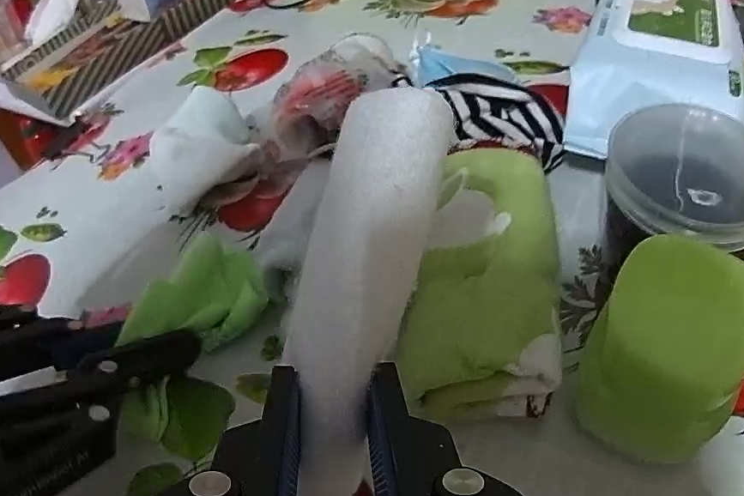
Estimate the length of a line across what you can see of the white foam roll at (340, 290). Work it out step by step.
True size ~ 2.5 cm
Edge pixels: (299, 279), (405, 308)
Size in the image = sqrt((405 - 299)**2 + (308 - 279)**2) = 110 px
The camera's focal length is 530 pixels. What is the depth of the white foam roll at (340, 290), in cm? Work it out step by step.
Depth = focal length * true size / size in the image = 530 * 2.5 / 110 = 12.0 cm
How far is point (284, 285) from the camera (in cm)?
23.0
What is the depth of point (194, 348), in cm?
21.9
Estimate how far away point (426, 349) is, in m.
0.173
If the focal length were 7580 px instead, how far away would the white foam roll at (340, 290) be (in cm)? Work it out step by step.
Depth = focal length * true size / size in the image = 7580 * 2.5 / 110 = 172.3 cm
